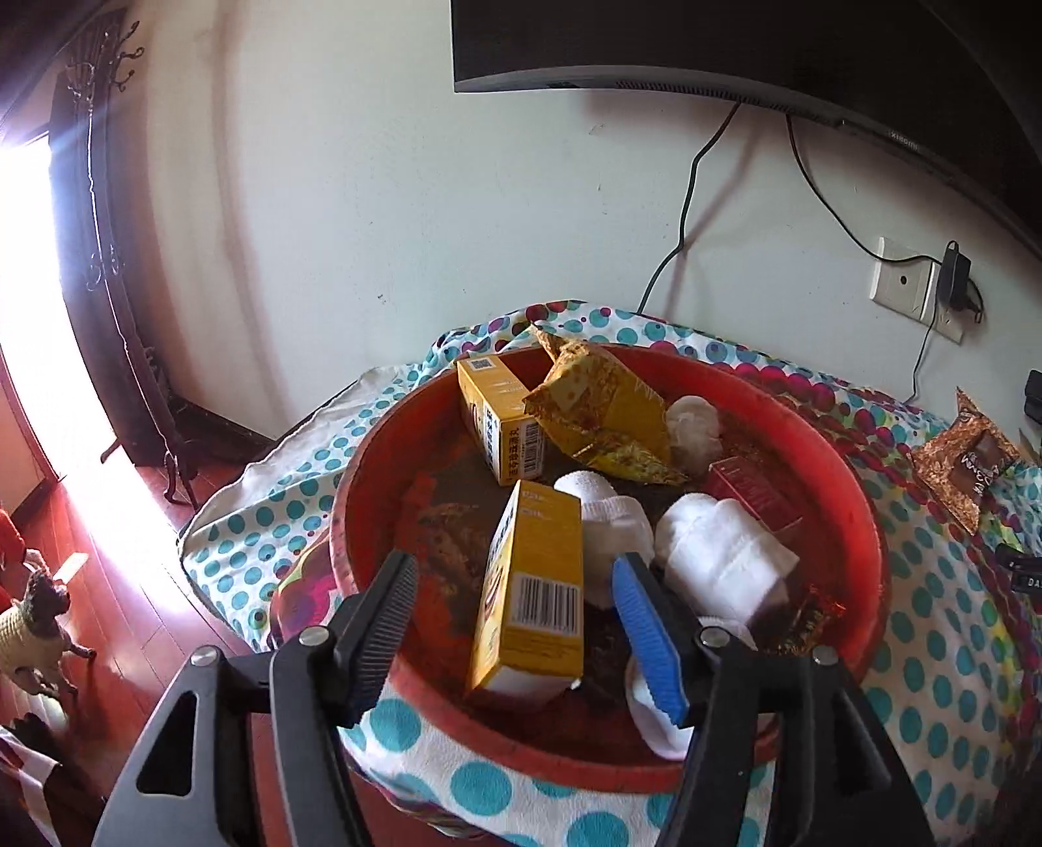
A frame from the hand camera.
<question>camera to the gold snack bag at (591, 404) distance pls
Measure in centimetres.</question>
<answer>22.1 centimetres</answer>
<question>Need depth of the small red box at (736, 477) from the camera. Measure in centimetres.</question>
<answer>21.5 centimetres</answer>
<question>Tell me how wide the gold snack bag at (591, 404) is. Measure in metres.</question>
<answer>0.063 metres</answer>
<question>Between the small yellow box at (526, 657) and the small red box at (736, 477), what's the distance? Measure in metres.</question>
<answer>0.175 metres</answer>
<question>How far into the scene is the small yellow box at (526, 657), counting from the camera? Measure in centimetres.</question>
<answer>10.7 centimetres</answer>
